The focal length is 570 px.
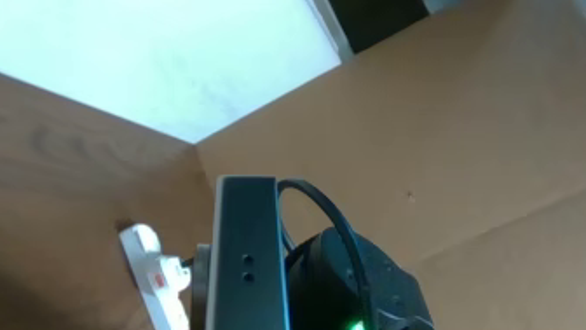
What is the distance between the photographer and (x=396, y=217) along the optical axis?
41.66 inches

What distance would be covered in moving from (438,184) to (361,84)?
238mm

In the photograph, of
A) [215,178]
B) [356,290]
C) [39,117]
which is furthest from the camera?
[215,178]

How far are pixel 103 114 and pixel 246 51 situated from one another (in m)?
0.25

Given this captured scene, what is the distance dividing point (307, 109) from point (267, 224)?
1.04 m

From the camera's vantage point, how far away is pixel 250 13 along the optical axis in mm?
795

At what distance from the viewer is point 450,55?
3.519ft

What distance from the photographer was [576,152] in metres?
0.99

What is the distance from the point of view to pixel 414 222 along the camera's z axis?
41.34 inches

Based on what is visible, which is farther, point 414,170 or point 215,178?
point 215,178

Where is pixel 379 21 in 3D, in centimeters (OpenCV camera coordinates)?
(16.9, -28.4, 116.3)

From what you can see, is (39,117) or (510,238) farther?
(510,238)

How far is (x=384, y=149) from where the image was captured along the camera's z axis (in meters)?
1.08

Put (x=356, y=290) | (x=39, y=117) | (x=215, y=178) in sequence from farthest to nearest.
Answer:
(x=215, y=178), (x=39, y=117), (x=356, y=290)

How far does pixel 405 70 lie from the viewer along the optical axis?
3.581ft

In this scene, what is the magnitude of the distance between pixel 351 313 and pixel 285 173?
2.910 ft

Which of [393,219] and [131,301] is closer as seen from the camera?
[131,301]

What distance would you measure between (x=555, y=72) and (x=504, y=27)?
11.9 cm

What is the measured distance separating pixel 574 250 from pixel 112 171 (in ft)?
2.51

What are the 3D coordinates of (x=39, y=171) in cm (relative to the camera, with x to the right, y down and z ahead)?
(-30.1, 0.8, 65.0)

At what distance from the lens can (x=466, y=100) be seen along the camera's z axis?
3.455 feet

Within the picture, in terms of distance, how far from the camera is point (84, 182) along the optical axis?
735mm

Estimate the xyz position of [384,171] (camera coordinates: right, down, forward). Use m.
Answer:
(0.168, 0.014, 1.074)
